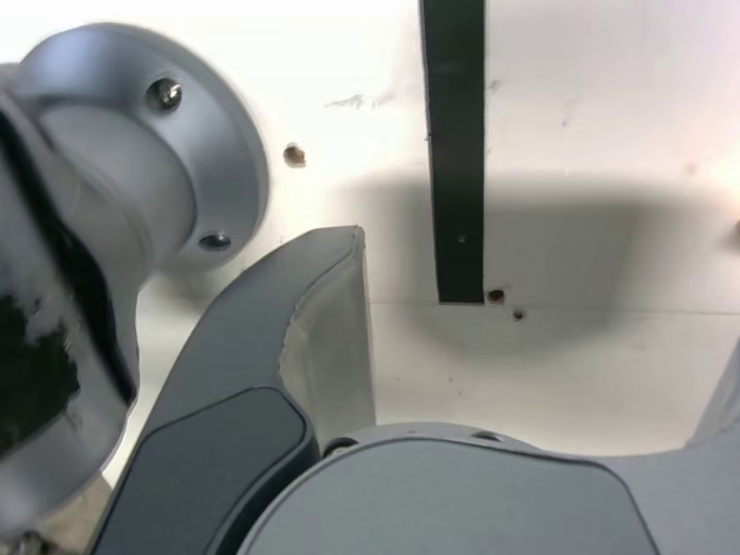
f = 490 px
In this image, pixel (641, 413) is behind pixel (431, 104) by roughly 2.9 inches.
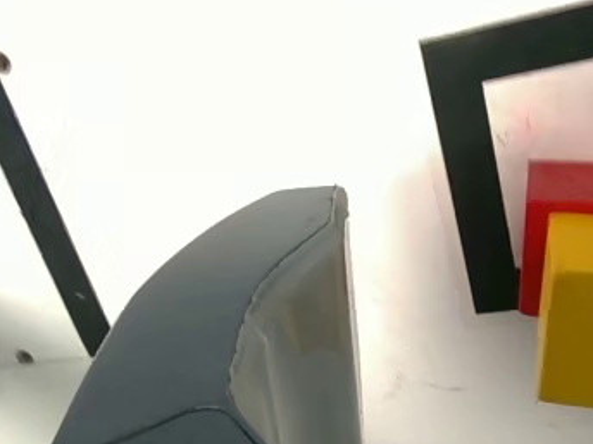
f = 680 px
In this image, pixel (173, 238) is behind pixel (514, 224) by roughly 1.9 inches.
